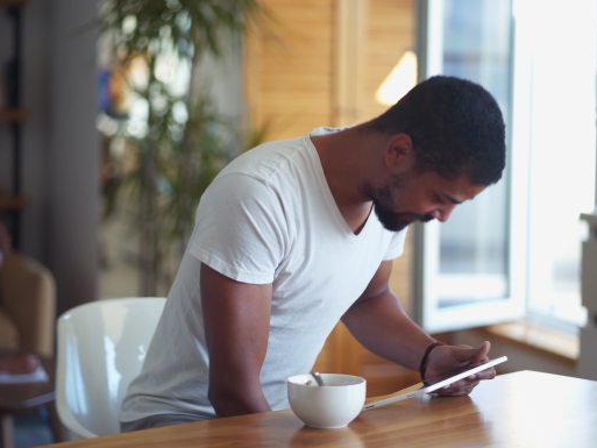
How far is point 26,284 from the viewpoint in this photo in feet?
14.5

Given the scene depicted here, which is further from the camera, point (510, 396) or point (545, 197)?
point (545, 197)

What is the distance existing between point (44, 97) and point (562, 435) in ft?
14.3

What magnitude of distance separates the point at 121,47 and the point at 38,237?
1.25 m

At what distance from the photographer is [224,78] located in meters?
5.28

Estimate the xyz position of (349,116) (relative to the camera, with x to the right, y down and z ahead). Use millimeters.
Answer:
(225, -470, 5023)

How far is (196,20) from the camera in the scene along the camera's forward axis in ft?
14.7

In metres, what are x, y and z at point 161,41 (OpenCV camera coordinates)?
(-0.55, -0.73, 4.55)

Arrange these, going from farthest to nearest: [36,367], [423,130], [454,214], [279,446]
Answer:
[454,214], [36,367], [423,130], [279,446]

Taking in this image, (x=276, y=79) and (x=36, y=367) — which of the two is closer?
(x=36, y=367)

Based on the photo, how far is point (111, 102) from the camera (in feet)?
23.9

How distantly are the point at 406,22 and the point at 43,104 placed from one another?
1.79 m

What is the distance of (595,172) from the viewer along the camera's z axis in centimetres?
411

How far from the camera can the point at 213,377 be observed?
5.72 feet

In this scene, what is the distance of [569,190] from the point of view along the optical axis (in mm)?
4936

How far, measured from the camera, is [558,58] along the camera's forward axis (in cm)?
485

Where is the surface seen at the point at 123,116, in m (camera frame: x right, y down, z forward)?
(-1.03, -0.63, 6.73)

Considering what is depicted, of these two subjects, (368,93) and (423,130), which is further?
(368,93)

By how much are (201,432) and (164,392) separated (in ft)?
1.27

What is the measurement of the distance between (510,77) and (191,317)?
120 inches

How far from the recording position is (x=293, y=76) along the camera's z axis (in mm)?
5071

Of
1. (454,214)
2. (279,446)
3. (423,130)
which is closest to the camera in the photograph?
(279,446)

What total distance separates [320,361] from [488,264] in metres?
0.90
